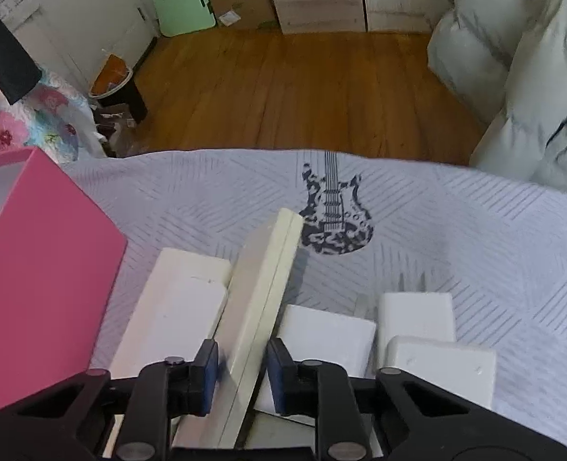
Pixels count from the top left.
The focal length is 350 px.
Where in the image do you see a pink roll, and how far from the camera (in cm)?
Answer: I can't see the pink roll here.
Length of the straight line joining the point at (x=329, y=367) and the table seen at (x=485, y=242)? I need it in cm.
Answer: around 16.8cm
